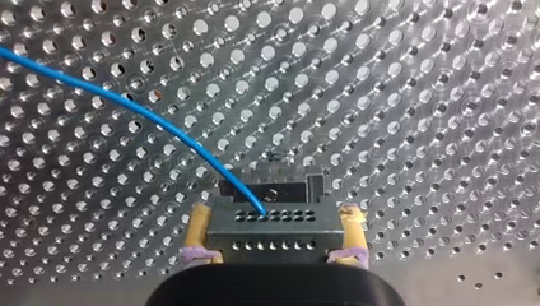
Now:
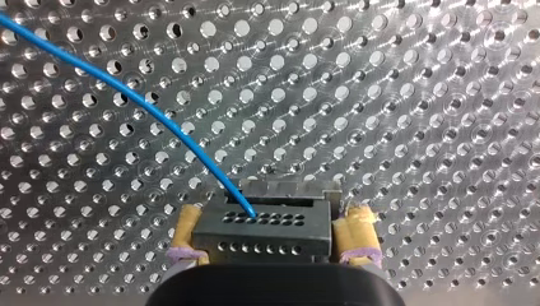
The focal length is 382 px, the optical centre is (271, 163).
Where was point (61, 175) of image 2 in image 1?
[80, 172]
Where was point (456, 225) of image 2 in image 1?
[453, 195]
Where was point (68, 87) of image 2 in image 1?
[78, 91]
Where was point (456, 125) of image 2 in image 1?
[446, 99]
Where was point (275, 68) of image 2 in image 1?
[267, 58]
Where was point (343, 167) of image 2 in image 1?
[339, 147]
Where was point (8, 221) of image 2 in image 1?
[37, 217]
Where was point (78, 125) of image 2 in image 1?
[89, 126]
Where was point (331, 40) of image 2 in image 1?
[318, 27]
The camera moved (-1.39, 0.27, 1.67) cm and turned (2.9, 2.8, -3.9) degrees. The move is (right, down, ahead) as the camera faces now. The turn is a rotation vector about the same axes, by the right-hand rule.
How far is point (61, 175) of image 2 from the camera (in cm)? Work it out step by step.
Match in image 1: (80, 172)
Lens distortion: small
Corrected for the turn = (80, 172) rotated by (-2.9, -2.8, 3.9) degrees = (55, 178)
Parallax in x = 55 − 61 = -6 px, too small to triangulate
Estimated depth ≈ 27.6 cm
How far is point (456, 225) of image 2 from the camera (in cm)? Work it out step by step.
Match in image 1: (453, 195)
Lens distortion: small
Corrected for the turn = (453, 195) rotated by (-2.9, -2.8, 3.9) degrees = (428, 225)
Parallax in x = 428 − 456 = -28 px
Pixels from centre = 428 − 271 = 157 px
Depth = (focal length × move right − pixels from centre × move ahead) ÷ parallax = (382 × (-1.39) − 157 × 1.67) ÷ (-28) = (-530.98 − 262.19) ÷ (-28) = -793.17 ÷ (-28) = 28.3 cm
